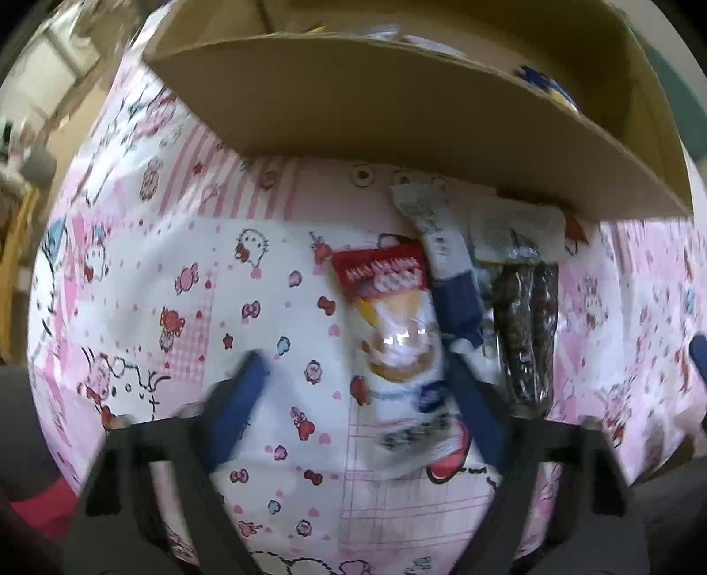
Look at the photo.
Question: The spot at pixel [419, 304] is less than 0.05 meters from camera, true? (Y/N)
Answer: N

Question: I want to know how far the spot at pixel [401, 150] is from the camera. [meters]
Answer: 0.116 meters

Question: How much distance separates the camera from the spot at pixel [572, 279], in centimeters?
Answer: 13.7 centimeters

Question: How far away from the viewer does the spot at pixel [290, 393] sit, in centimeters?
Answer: 11.3 centimeters

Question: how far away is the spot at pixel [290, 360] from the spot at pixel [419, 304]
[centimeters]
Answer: 6.2 centimeters

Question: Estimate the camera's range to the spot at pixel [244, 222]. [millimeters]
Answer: 127 millimeters

